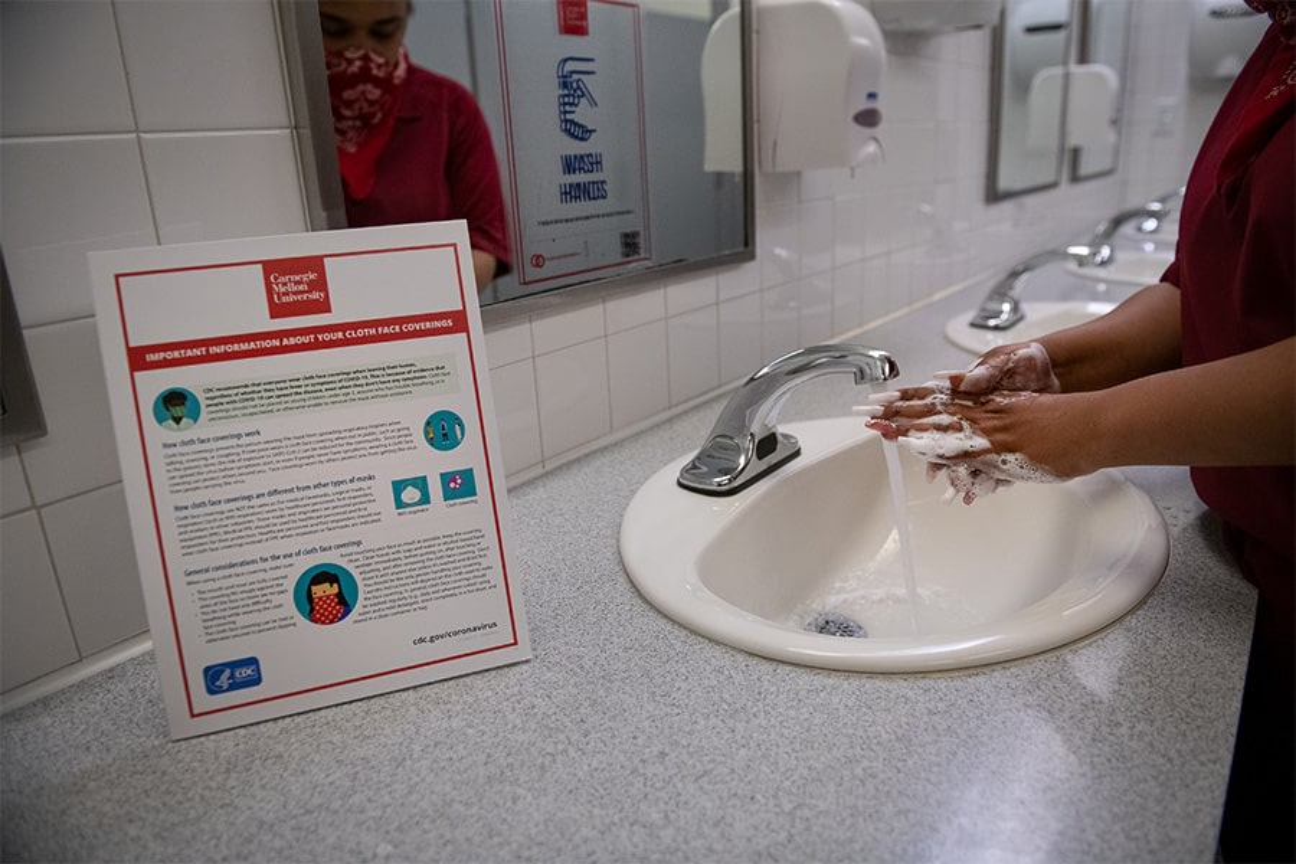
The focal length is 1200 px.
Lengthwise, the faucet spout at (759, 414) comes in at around 0.18 m.
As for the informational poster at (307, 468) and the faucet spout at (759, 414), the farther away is the faucet spout.
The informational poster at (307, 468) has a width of 0.21 m.
